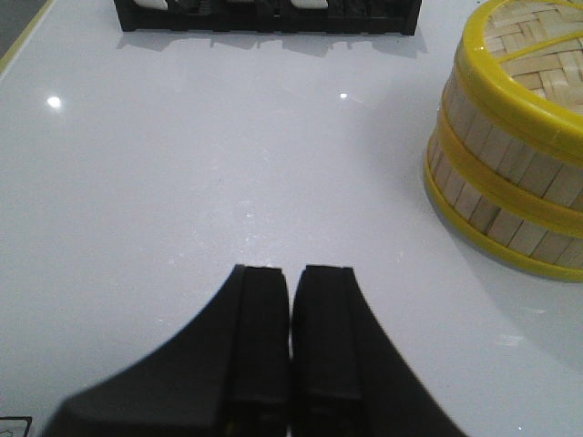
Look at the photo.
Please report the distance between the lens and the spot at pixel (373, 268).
36.9 centimeters

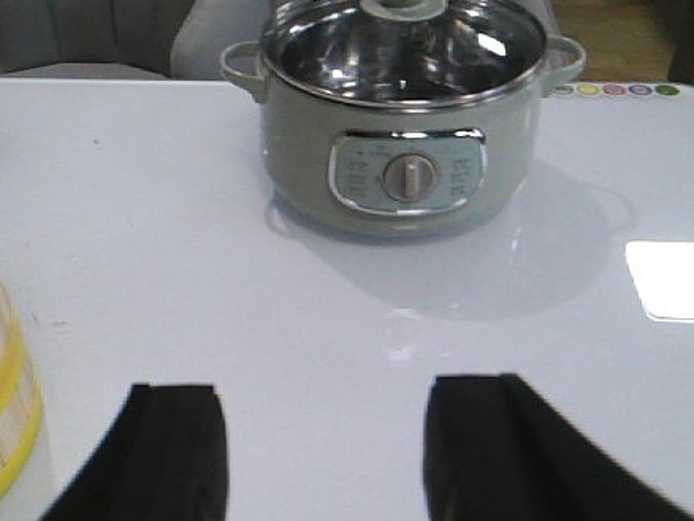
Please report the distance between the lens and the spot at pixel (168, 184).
72.8 centimeters

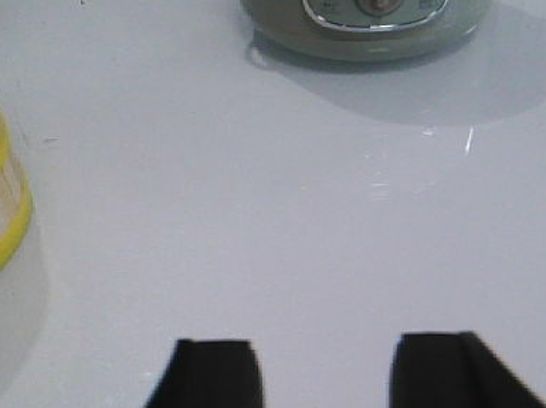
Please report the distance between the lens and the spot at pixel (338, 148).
53.0 centimeters

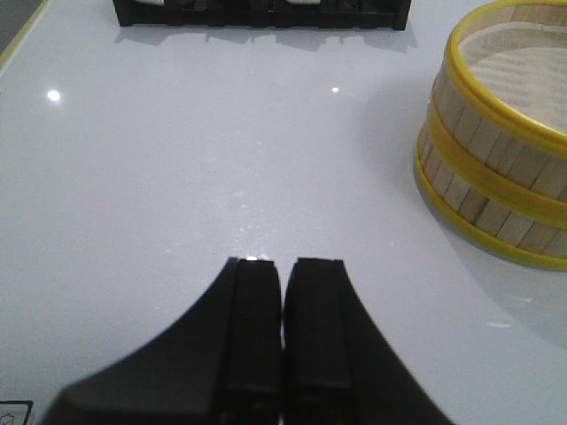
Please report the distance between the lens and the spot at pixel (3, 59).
56.1 centimeters

